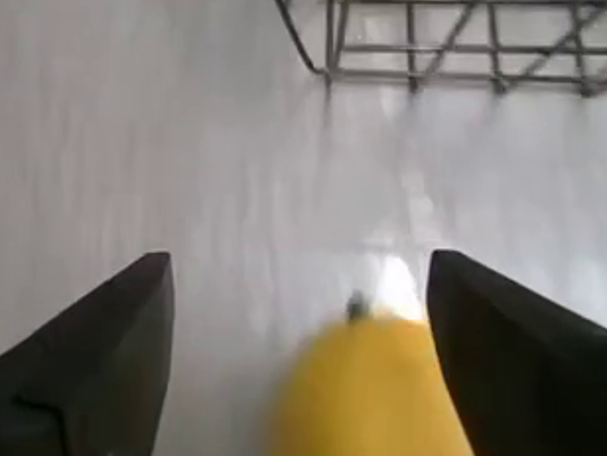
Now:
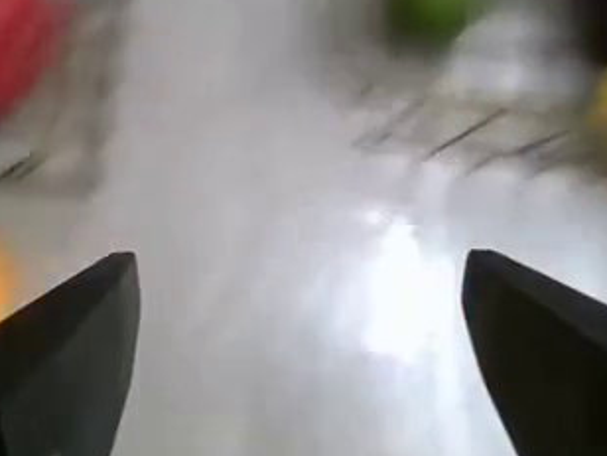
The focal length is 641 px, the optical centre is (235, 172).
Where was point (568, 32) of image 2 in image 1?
out of view
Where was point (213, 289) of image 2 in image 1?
hidden
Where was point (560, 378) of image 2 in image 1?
on the gripper
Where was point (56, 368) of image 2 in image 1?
on the gripper
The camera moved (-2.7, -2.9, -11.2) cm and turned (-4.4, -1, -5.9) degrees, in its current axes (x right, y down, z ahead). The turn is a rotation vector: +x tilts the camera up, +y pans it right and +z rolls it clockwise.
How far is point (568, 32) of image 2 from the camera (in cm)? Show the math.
Same point in image 1: out of view, so can't triangulate
Depth by eye ≈ 32.1 cm
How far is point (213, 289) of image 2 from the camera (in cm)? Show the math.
Same point in image 1: hidden, so can't triangulate
Depth by eye ≈ 29.6 cm
